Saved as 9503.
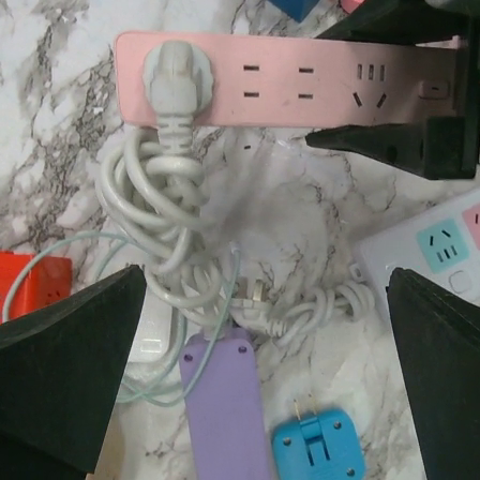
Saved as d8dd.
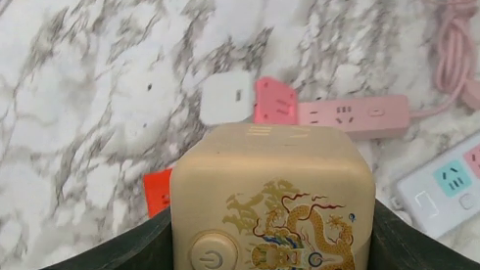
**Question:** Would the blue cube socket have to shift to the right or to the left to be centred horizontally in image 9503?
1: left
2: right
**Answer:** 1: left

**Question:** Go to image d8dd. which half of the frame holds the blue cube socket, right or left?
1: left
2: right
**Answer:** 2: right

